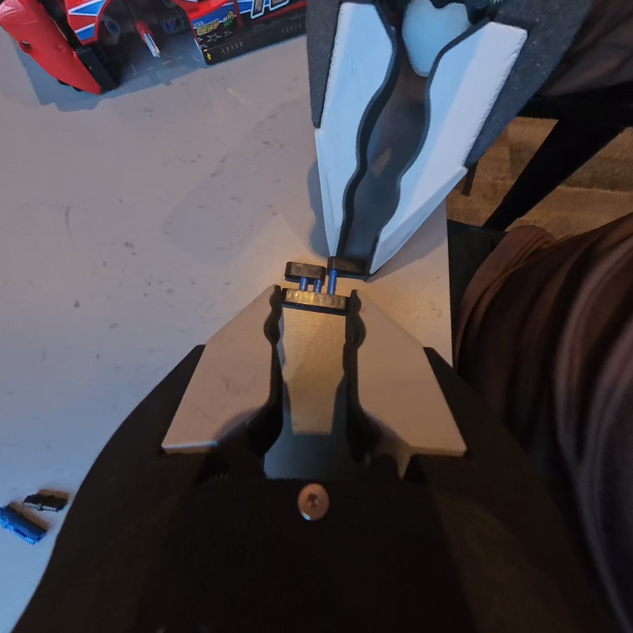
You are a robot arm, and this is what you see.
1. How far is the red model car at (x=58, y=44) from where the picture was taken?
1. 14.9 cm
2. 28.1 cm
1
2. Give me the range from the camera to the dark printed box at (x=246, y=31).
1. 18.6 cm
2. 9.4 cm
1
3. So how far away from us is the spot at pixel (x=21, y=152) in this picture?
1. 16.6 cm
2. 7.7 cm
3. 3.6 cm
1
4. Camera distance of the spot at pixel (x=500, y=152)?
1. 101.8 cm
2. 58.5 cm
1
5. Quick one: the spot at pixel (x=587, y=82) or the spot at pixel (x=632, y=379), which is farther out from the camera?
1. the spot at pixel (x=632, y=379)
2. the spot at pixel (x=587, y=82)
2
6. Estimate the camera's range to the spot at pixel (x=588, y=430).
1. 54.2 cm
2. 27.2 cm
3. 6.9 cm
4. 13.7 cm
4
